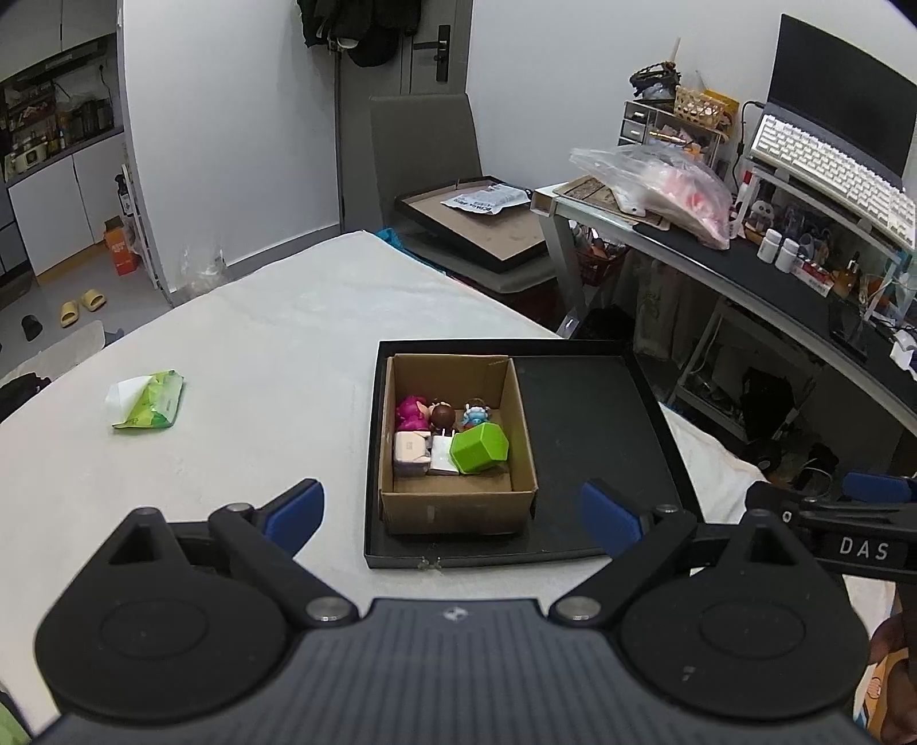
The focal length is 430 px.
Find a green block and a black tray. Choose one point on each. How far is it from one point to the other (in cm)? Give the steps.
Green block: pixel (479, 449), depth ≈ 45.0 cm
Black tray: pixel (596, 436), depth ≈ 54.2 cm
Gap in the image plane ≈ 16.4 cm
Depth gap = 54.2 − 45.0 = 9.2 cm
Total distance = √(gap in the image plane² + depth gap²) = √(16.4² + 9.2²) = 18.8 cm
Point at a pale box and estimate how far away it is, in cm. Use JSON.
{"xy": [410, 453], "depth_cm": 45.3}
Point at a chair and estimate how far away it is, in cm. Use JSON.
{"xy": [424, 138], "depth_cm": 100.3}
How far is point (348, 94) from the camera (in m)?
1.403
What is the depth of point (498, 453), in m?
0.453
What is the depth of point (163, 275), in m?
1.353
